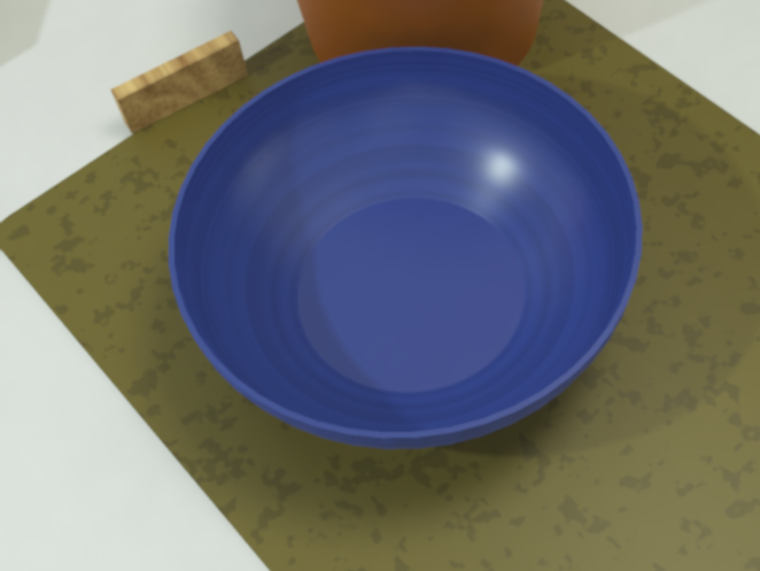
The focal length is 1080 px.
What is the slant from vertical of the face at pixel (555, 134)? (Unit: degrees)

26°

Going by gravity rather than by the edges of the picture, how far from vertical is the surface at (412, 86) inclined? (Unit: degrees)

26°

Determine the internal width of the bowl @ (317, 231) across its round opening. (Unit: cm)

17.5 cm

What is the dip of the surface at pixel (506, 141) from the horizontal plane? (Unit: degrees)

45°

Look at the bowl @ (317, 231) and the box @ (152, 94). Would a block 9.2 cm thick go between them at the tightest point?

no

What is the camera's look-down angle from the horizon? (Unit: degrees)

58°

